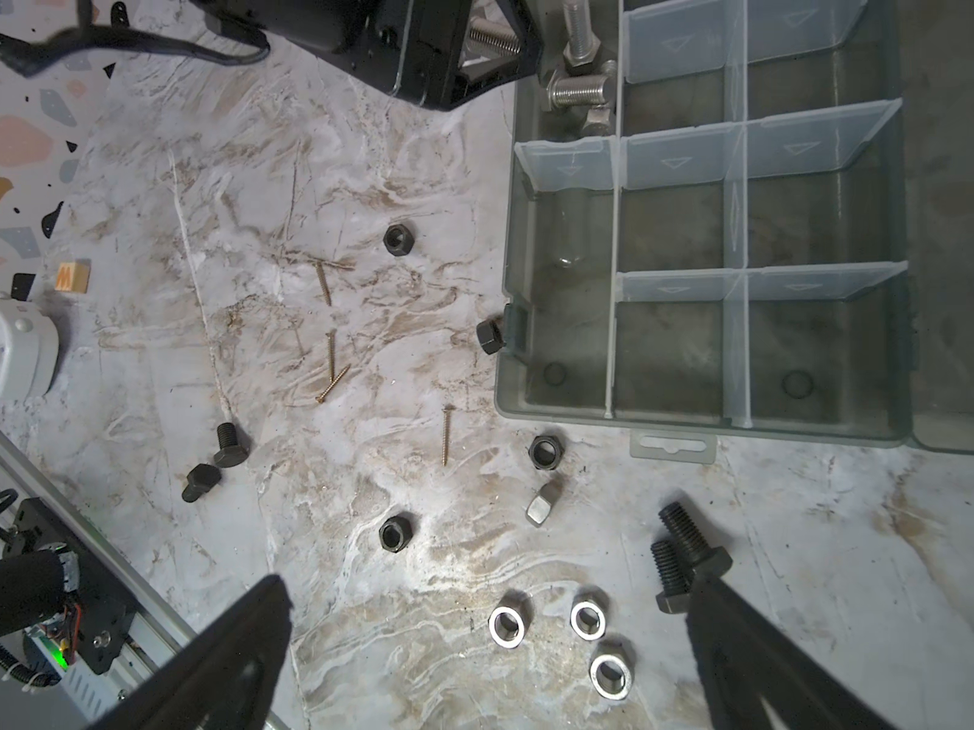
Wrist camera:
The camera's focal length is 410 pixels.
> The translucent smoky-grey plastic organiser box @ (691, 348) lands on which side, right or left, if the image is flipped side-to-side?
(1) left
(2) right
(1) left
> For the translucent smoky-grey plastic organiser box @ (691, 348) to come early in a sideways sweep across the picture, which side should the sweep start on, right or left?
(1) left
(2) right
(2) right
